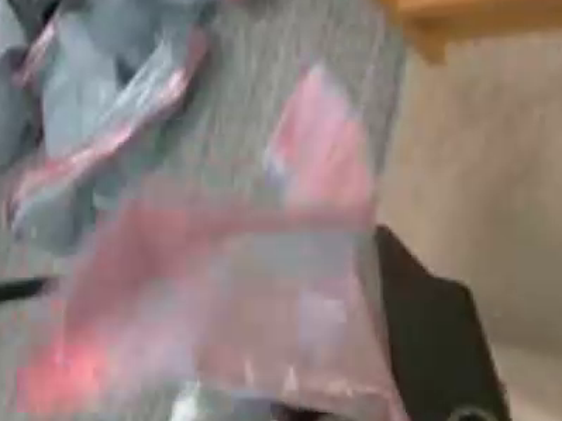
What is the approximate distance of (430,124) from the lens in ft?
2.00

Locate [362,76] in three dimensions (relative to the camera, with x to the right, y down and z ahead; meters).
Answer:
(0.083, -0.101, 0.684)

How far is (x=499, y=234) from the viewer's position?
530 mm

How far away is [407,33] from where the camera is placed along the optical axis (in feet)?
1.97

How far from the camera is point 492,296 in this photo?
1.711 ft

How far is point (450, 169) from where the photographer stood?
58.2 centimetres

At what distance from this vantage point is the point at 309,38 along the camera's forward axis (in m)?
0.75

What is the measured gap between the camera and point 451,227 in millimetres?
566

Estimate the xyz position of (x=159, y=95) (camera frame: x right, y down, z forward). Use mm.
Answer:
(-138, -101, 799)

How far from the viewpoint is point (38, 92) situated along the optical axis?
3.305 ft

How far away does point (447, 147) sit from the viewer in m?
0.59

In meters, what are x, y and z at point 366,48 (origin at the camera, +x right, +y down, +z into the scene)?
(0.088, -0.124, 0.689)
